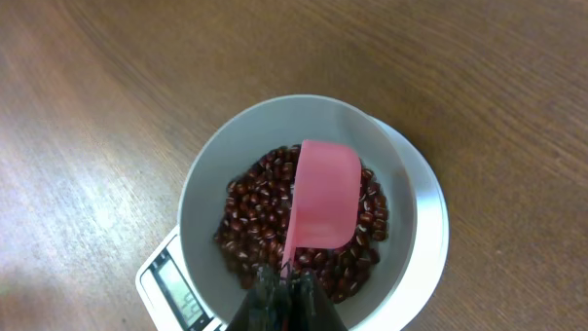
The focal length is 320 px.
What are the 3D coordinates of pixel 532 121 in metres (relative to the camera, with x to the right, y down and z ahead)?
(0.157, -0.029, 0.207)

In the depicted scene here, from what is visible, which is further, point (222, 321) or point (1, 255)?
point (1, 255)

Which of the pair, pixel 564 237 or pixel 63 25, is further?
pixel 63 25

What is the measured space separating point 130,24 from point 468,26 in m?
0.36

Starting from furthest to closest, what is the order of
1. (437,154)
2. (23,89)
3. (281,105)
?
(23,89), (437,154), (281,105)

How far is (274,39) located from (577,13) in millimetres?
227

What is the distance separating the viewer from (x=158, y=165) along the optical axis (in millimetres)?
299

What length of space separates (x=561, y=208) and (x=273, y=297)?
0.20m

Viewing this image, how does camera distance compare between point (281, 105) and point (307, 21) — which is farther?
point (307, 21)

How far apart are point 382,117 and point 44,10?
503 mm

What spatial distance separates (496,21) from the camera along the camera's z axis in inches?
9.15

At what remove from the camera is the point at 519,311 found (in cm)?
18.2

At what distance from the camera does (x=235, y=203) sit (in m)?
0.20

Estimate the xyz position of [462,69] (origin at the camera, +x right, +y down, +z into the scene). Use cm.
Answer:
(12.4, -7.0, 23.1)

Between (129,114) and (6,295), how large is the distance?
22.3 cm

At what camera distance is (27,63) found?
1.386 feet

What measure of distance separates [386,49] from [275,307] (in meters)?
0.24

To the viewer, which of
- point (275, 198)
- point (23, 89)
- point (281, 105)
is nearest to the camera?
point (281, 105)

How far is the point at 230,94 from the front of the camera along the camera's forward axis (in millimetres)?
294

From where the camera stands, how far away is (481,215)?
0.20 meters

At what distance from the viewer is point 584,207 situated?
18.6cm

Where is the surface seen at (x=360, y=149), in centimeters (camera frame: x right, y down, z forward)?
(3.8, -0.9, 18.0)

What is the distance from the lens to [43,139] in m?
0.37
